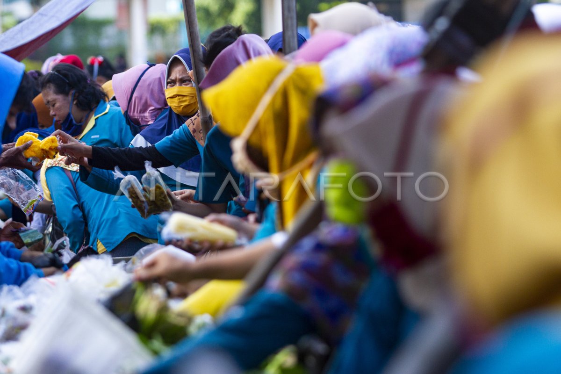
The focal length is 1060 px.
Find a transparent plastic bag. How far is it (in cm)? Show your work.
Position in the image: (196, 229)
Opposite edges: (165, 225), (237, 235)
Size in pixels = √((237 − 165)² + (235 − 225)²) = 73 px
Physical size ≈ 20.1 cm
Distance from the camera = focal length × physical size / size in pixels = 1060 × 20.1 / 73 = 291.9 cm
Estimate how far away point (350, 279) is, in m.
2.42
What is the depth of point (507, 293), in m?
1.99
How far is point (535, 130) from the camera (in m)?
1.99
